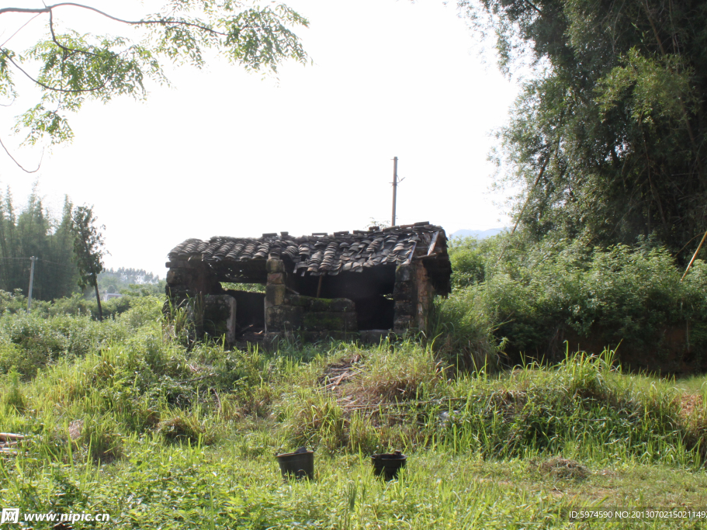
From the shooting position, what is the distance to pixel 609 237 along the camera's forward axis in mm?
14763

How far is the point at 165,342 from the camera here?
929 centimetres

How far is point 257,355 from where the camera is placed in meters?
8.93

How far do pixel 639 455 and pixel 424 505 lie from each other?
347 cm

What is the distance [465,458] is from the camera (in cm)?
562

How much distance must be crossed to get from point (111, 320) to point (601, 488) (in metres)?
13.1

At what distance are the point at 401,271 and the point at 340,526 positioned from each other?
22.0 feet

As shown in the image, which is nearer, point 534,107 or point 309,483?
point 309,483

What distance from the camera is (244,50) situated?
9.37m

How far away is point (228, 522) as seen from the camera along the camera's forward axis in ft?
11.0

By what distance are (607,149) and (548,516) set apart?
12.8 meters

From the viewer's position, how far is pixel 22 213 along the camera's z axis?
32547 mm

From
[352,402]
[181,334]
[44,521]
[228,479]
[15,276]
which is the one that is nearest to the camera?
[44,521]

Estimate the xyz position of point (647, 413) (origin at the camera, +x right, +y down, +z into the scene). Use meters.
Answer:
(3.66, 1.86, 6.34)

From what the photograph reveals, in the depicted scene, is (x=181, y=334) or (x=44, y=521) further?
(x=181, y=334)

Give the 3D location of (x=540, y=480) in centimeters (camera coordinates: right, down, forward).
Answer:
(183, 212, 497)

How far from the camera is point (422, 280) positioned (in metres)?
10.5

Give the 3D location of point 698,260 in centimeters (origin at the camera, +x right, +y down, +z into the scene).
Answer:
(779, -10, 1153)

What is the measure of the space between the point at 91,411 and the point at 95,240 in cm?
2045

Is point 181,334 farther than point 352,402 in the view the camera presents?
Yes

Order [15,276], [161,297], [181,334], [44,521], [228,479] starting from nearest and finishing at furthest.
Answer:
[44,521]
[228,479]
[181,334]
[161,297]
[15,276]

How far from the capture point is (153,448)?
5.51m

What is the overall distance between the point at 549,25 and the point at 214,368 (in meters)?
13.8
